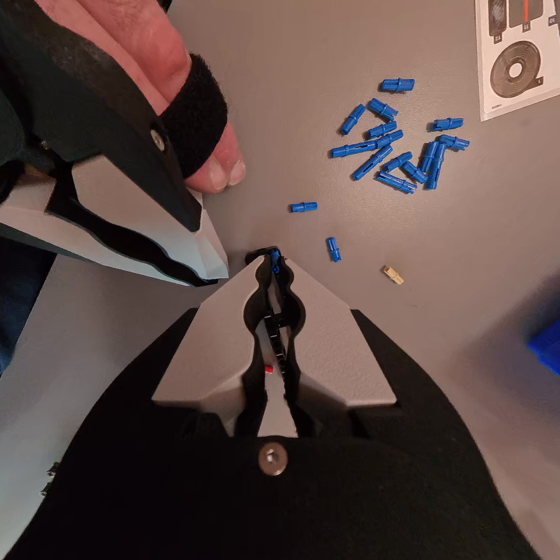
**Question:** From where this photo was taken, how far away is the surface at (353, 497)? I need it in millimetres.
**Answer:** The surface at (353, 497) has a depth from the camera of 44 mm.

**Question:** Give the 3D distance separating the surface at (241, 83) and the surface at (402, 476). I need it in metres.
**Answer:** Measured in 3D, the distance from the surface at (241, 83) to the surface at (402, 476) is 0.175 m.

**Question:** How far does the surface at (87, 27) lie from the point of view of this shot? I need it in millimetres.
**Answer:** Looking through the camera, the surface at (87, 27) is about 70 mm away.

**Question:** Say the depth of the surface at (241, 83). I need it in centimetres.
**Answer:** Seen from the camera, the surface at (241, 83) lies at a depth of 13.8 cm.

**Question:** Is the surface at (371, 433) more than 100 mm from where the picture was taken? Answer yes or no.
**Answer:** no

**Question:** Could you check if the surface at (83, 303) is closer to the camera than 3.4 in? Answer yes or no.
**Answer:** no

